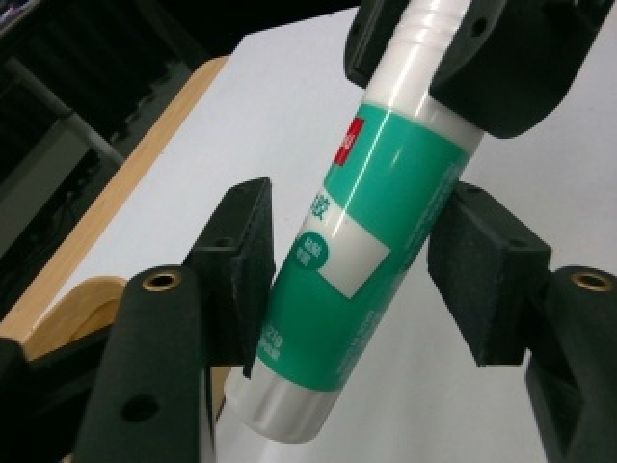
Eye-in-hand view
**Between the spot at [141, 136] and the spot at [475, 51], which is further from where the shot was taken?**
the spot at [141, 136]

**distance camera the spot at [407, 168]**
about 80 millimetres

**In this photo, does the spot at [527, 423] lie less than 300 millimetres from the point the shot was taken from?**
yes

